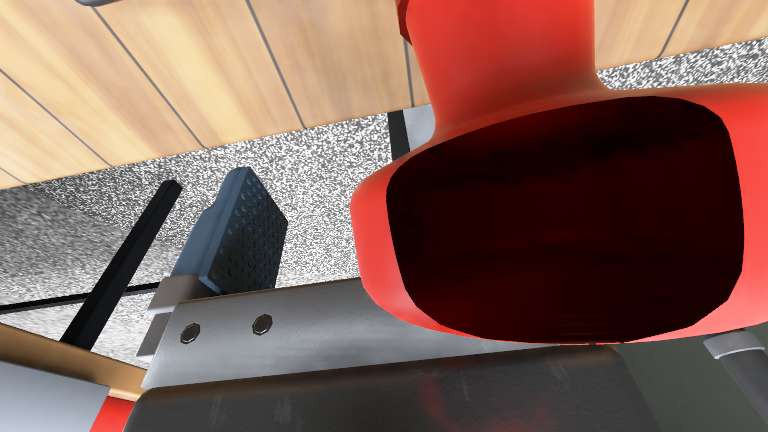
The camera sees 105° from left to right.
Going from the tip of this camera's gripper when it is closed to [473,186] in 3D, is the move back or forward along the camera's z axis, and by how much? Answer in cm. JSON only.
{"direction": "back", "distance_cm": 8.2}

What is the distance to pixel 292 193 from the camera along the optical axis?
4.487 feet

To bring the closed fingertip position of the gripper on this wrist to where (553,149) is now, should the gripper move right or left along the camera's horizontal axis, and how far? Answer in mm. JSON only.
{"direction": "right", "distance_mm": 27}

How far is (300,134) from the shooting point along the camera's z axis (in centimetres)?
113.5

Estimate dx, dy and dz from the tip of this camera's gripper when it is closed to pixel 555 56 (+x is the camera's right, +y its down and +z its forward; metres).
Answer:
(0.018, 0.004, -0.107)

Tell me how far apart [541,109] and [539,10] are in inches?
0.45

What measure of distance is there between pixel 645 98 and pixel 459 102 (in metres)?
0.015

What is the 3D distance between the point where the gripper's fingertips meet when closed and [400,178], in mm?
93

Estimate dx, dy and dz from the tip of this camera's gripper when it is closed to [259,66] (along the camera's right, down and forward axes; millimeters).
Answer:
(-82, -87, 75)

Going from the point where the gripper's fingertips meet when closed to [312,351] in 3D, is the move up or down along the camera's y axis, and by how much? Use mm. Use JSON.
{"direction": "down", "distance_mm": 44}

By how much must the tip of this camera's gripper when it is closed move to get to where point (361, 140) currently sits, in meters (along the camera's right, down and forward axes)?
(-0.084, -0.282, 1.039)

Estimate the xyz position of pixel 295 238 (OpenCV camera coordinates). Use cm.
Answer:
(-48.7, 12.4, 162.4)

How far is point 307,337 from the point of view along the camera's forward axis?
6.3 cm

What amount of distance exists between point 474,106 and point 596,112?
0.050 feet

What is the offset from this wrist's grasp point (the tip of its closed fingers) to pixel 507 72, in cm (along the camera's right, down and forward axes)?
(1.5, 0.5, -10.6)

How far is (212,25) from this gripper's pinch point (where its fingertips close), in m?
0.156

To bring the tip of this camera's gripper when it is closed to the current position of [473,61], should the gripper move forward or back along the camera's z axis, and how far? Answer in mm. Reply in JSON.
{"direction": "back", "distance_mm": 105}

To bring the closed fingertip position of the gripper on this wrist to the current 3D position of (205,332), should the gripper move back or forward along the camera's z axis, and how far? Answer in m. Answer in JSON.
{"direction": "back", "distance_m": 0.062}

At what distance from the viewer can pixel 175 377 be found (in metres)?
0.062

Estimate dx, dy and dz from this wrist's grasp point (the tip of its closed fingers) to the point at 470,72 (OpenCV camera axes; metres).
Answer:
(0.012, 0.004, -0.105)
